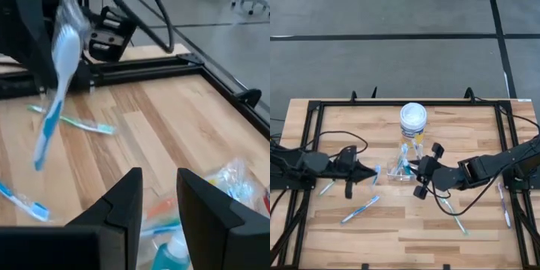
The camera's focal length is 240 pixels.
Prompt: How far is the fingertip position from the slim blue-and-white toothbrush at (67, 56) (cm)? Digits only.
Response: 11.0

